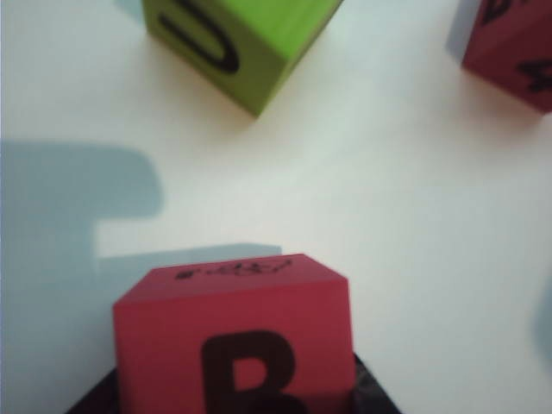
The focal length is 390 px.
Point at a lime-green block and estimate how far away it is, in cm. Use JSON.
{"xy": [246, 43], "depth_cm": 10.7}
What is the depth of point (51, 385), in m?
0.13
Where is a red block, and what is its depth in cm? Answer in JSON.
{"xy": [247, 335], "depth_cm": 8.3}
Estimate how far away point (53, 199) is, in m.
0.13
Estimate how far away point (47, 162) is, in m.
0.13
